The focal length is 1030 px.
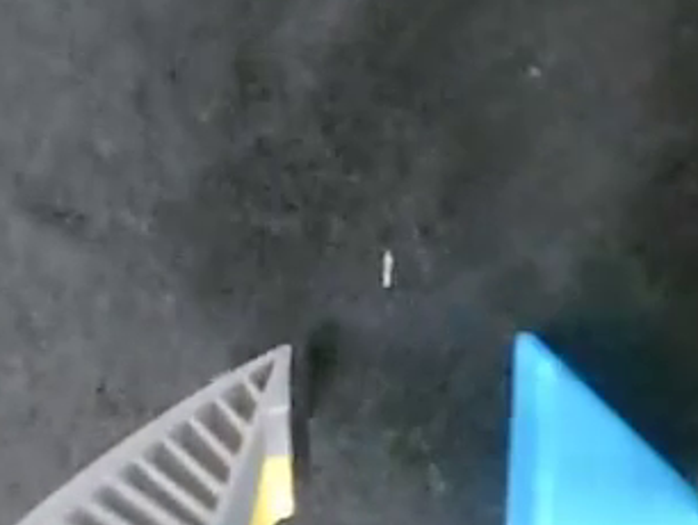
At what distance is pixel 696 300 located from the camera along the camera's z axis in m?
0.107

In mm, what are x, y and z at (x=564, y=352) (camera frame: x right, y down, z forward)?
(23, 10, 112)

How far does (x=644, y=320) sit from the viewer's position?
10.9 centimetres

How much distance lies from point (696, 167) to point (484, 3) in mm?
26

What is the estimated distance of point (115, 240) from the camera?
11.6 centimetres

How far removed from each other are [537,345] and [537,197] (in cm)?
1.6

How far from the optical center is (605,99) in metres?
0.101

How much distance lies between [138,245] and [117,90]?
18mm

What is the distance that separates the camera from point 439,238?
0.109m

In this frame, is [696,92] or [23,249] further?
[23,249]

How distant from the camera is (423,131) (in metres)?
0.105

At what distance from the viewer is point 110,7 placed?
10.7 cm

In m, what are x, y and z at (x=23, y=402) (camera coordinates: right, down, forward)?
(-0.039, 0.017, 0.127)

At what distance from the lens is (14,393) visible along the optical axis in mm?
127

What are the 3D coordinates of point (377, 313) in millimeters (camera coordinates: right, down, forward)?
(3, 6, 114)

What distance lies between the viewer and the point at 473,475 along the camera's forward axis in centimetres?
12.0

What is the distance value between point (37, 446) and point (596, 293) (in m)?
0.070

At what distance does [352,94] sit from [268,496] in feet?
0.141

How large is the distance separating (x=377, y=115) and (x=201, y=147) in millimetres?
19
